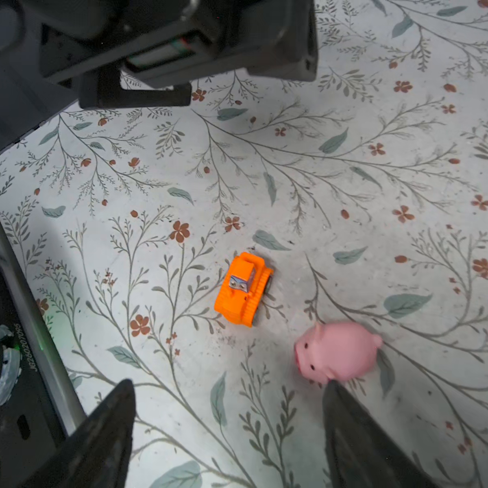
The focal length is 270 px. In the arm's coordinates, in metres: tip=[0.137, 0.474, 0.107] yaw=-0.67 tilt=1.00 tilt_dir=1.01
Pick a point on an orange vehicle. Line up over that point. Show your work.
Orange vehicle: pixel (244, 289)
Going straight down, the gripper lands at: (252, 399)
Offset right in the image ~ 0.000 m
Offset up in the image ~ 0.058 m
Image right, in the arm's axes = (cos(yaw), sin(yaw)) = (cos(-0.67), sin(-0.67)) = (0.784, -0.621)
Image up, in the arm's axes = (-sin(yaw), cos(yaw)) = (0.621, 0.784)
Move = offset right * image right + offset up * image up = 0.000 * (0.784, -0.621) + 0.058 * (0.621, 0.784) = (0.036, 0.045) m
Target = tip + move = (0.137, 0.474) + (0.036, 0.045) = (0.173, 0.519) m
Length of the move = sqrt(0.036**2 + 0.045**2) = 0.058 m
Lined up to begin with (within 0.02 m)? 0.058 >= 0.02, so no
